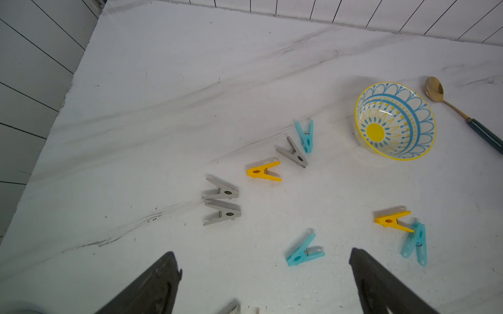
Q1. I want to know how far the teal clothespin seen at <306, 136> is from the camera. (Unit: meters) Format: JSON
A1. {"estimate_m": 0.299}

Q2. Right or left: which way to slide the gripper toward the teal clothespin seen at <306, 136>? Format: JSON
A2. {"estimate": "right"}

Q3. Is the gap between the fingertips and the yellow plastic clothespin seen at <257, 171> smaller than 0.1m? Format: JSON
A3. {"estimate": false}

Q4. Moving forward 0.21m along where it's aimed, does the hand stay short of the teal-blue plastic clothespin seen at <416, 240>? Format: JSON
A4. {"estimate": false}

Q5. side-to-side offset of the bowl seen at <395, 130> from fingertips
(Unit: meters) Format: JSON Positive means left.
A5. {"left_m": -0.235}

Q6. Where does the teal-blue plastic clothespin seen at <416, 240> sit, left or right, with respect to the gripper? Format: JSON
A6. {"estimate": "right"}

